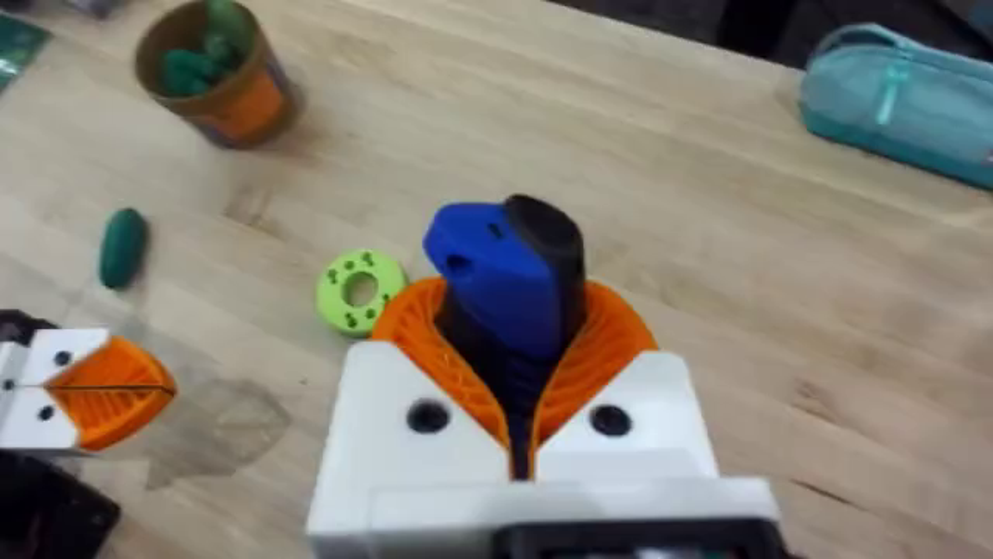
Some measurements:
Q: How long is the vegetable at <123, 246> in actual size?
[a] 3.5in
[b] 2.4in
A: a
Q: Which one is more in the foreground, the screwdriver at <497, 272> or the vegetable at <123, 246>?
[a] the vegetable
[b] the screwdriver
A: b
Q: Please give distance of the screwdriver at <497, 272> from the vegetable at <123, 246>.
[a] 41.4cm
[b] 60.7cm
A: b
